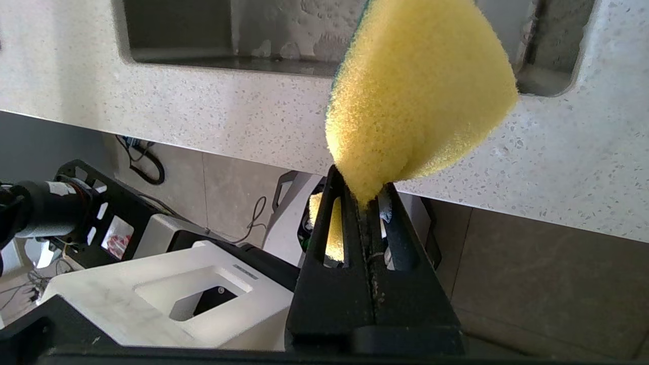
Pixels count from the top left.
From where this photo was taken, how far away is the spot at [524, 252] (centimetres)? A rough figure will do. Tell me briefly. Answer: From the lens, the spot at [524, 252] is about 115 cm away.
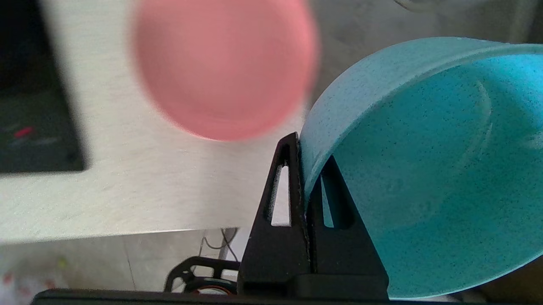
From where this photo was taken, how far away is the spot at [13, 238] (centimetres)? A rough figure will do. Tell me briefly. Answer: From the lens, the spot at [13, 238] is about 36 cm away.
